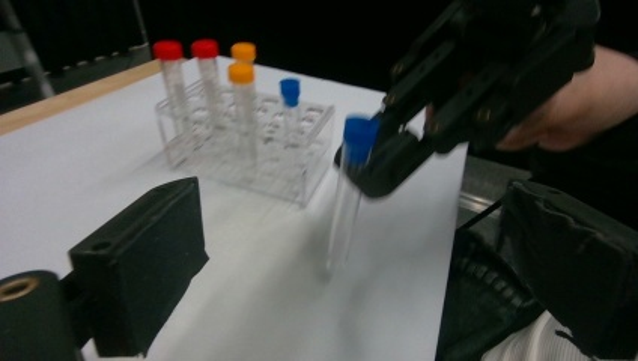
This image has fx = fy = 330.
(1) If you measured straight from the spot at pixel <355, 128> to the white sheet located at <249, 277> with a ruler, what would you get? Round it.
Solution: 15 cm
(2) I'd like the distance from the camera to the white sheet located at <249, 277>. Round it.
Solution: 25 cm
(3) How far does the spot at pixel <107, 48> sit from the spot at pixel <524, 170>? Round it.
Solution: 255 cm
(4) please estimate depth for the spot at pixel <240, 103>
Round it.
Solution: 28 cm
